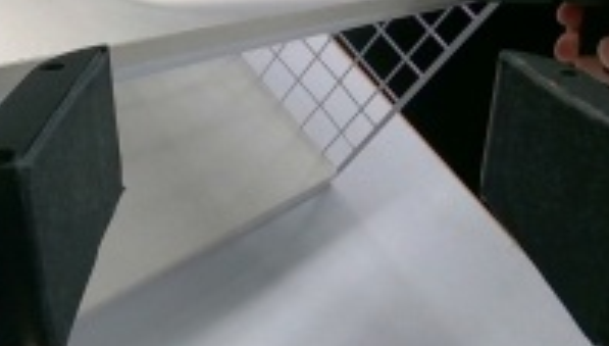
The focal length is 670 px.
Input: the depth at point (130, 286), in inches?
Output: 13.4 inches
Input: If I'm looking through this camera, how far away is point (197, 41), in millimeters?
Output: 181 millimeters
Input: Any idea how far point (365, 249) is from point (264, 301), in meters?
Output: 0.105 meters
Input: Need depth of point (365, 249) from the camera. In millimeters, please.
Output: 479 millimeters
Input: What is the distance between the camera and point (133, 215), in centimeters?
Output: 36.5 centimeters
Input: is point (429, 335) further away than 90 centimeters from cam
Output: No
